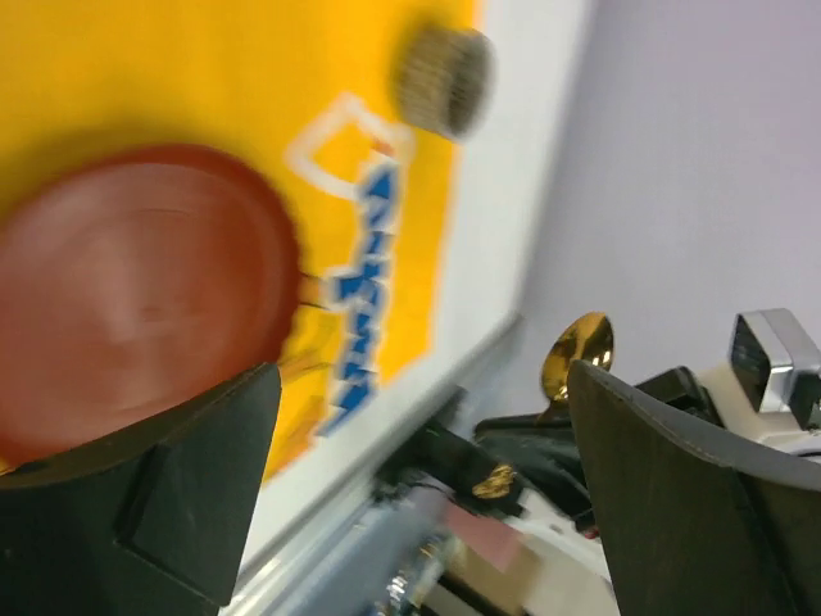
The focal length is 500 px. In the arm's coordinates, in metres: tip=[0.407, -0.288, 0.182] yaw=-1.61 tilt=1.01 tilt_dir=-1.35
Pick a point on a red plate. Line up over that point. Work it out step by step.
Red plate: pixel (149, 268)
Where the gripper would land: (125, 237)
Error right in the image ≈ 0.006 m
Error up in the image ≈ -0.020 m
Image right, in the arm's axes = (cos(yaw), sin(yaw)) = (cos(-1.61), sin(-1.61)) = (-0.039, -0.999)
Image up, in the arm's axes = (-sin(yaw), cos(yaw)) = (0.999, -0.039)
Move = error right * image right + error up * image up = 0.006 * (-0.039, -0.999) + (-0.020) * (0.999, -0.039) = (-0.020, -0.005) m
Goal = tip + move = (0.407, -0.288) + (-0.020, -0.005) = (0.387, -0.293) m
Length of the move = sqrt((-0.020)^2 + (-0.005)^2) = 0.021 m
Lined up already (within 0.02 m)? 0.021 >= 0.02, so no
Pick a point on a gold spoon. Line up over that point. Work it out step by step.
Gold spoon: pixel (585, 340)
Where the gripper would land: (125, 237)
Error right in the image ≈ 0.116 m
Error up in the image ≈ -0.061 m
Image right, in the arm's axes = (cos(yaw), sin(yaw)) = (cos(-1.61), sin(-1.61)) = (-0.039, -0.999)
Image up, in the arm's axes = (-sin(yaw), cos(yaw)) = (0.999, -0.039)
Move = error right * image right + error up * image up = 0.116 * (-0.039, -0.999) + (-0.061) * (0.999, -0.039) = (-0.065, -0.114) m
Goal = tip + move = (0.407, -0.288) + (-0.065, -0.114) = (0.342, -0.402) m
Length of the move = sqrt((-0.065)^2 + (-0.114)^2) = 0.131 m
Lined up already (within 0.02 m)? 0.131 >= 0.02, so no
